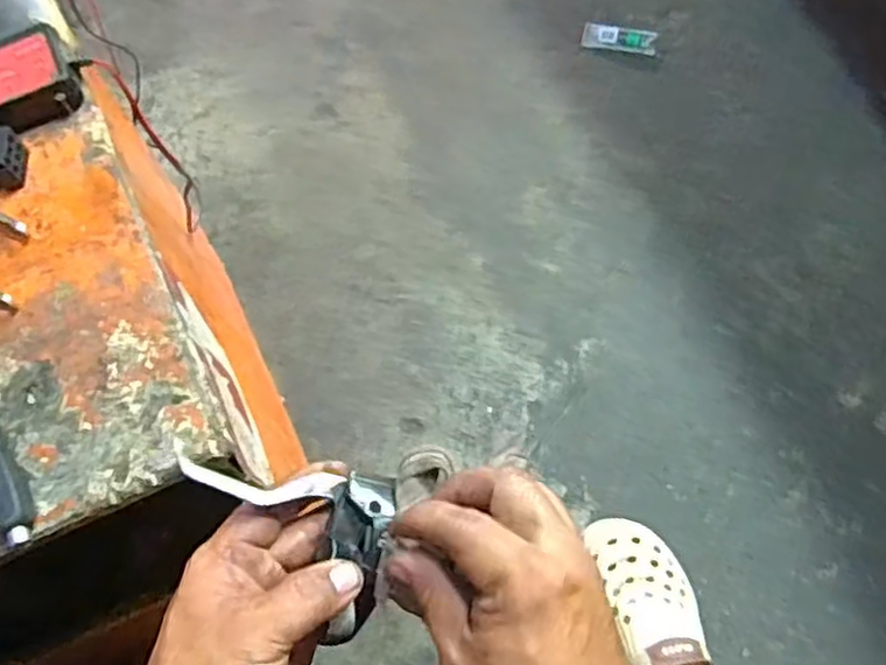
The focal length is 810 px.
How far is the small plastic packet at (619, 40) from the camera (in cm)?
114.8
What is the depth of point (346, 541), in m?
0.390
